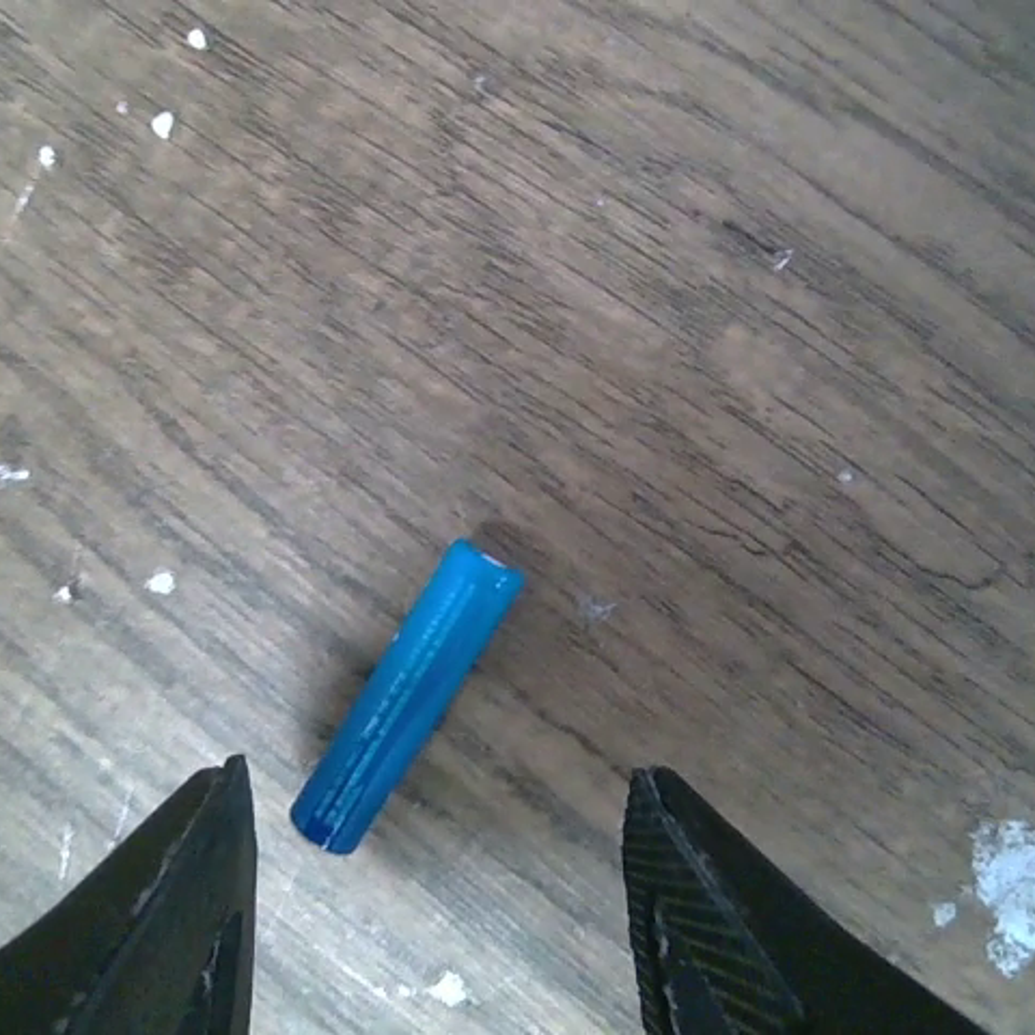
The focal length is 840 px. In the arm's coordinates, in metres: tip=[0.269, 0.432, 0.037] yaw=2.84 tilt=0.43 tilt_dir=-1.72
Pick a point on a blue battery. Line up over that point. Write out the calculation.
Blue battery: pixel (471, 591)
Where the gripper would land: (482, 769)
Offset right in the picture ≈ 0.000 m
Offset up in the picture ≈ 0.025 m
Picture right, in the arm's axes = (cos(yaw), sin(yaw)) = (cos(2.84), sin(2.84)) = (-0.955, 0.297)
Picture up, in the arm's axes = (-sin(yaw), cos(yaw)) = (-0.297, -0.955)
Move = offset right × picture right + offset up × picture up = 0.000 × (-0.955, 0.297) + 0.025 × (-0.297, -0.955) = (-0.007, -0.024) m
Target = tip + move = (0.269, 0.432) + (-0.007, -0.024) = (0.262, 0.408) m
Distance to move = √((-0.007)² + (-0.024)²) = 0.025 m
Lined up to begin with (within 0.02 m)? 0.025 ≥ 0.02, so no
